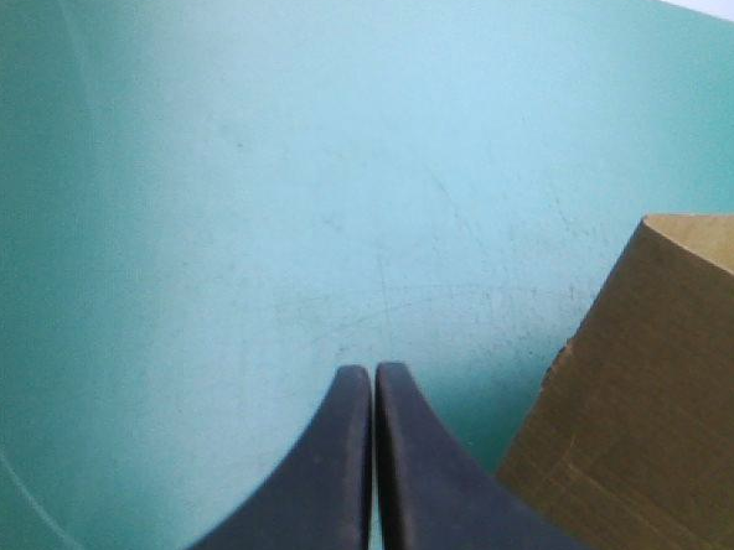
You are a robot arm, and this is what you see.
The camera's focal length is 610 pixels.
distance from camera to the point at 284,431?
Close to 33.4cm.
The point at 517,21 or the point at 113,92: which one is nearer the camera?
The point at 113,92, I think.
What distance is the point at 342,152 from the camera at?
Approximately 41.7cm.
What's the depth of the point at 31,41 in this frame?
I'd say 36.3cm.
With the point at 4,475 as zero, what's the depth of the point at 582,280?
17.6cm, approximately.
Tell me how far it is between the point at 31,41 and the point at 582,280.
39.7cm
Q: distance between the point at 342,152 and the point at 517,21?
That's roughly 24.1cm.
